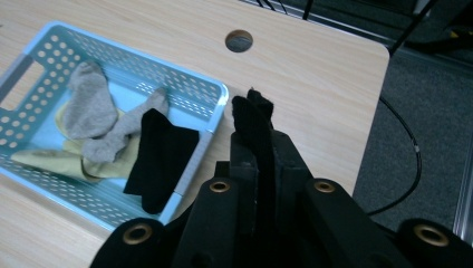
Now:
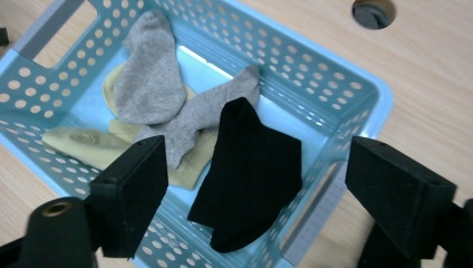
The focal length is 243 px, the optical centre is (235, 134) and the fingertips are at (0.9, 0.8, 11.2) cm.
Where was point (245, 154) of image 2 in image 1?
[159, 145]
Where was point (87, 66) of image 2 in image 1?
[41, 106]
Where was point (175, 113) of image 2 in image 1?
[110, 127]
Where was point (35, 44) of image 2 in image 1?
[0, 95]
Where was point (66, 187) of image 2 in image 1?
[35, 183]
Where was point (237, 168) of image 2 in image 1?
[153, 154]
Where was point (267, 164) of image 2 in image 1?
[174, 149]
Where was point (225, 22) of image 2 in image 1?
[135, 63]
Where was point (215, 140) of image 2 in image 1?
[139, 140]
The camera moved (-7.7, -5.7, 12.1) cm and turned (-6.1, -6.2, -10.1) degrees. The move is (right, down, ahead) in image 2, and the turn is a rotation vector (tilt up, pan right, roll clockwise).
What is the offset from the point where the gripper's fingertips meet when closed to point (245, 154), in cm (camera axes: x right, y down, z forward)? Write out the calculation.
In image 1: (159, 145)
Lens distortion: small
Corrected for the turn = (159, 145) rotated by (6.1, 6.2, 10.1) degrees = (188, 108)
Parallax in x = 188 - 245 = -57 px
Pixels from centre = 188 - 235 = -47 px
Depth = (focal length * move right - pixels from centre * move ahead) / parallax = (243 * (-7.7) - (-47) * 12.1) / (-57) = (-1871.1 - (-568.7)) / (-57) = -1302.4 / (-57) = 22.8 cm
Right of the camera = (x - centre x) * depth / focal length = (245 - 235) * 22.8 / 243 = 0.9 cm
Down from the camera = (y - centre y) * depth / focal length = (154 - 134) * 22.8 / 243 = 1.9 cm
From the fingertips = (right, down, depth) - fingertips = (0.9, 1.9, 22.8) - (0.9, 0.8, 11.2) = (0.0, 1.1, 11.6) cm
Between the fingers? no
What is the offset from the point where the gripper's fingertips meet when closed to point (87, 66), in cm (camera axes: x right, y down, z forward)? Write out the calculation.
In image 1: (41, 106)
Lens distortion: small, but the parallax is too slight for a reliable depth
Depth by eye ~ 27.3 cm
Right of the camera ~ -16.8 cm
Down from the camera ~ -7.7 cm
From the fingertips = (right, down, depth) - fingertips = (-16.8, -7.7, 27.3) - (0.9, 0.8, 11.2) = (-17.7, -8.5, 16.1) cm
Between the fingers? no
